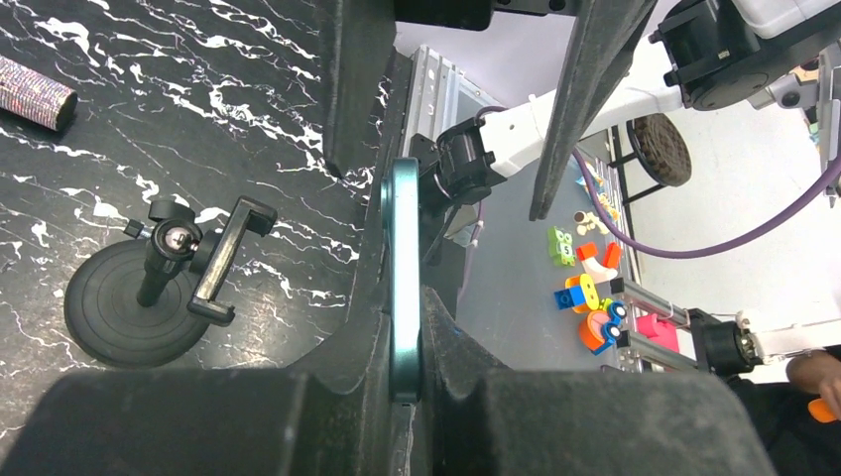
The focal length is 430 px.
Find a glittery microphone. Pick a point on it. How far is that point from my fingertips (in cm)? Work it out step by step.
Where the fingertips would meet: at (406, 293), depth ≈ 14.9 cm
Glittery microphone: at (36, 98), depth ≈ 34.9 cm
Forward = object depth − fingertip depth = 34.9 − 14.9 = 20.0 cm
Right of the fingertips ≈ -30.7 cm
Down from the fingertips ≈ -13.6 cm
Straight-line distance = √(forward² + right² + down²) = √(20.0² + (-30.7)² + (-13.6)²) = 39.1 cm
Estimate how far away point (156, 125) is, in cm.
43.3
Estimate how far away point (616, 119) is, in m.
0.43
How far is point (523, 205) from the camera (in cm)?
76.0
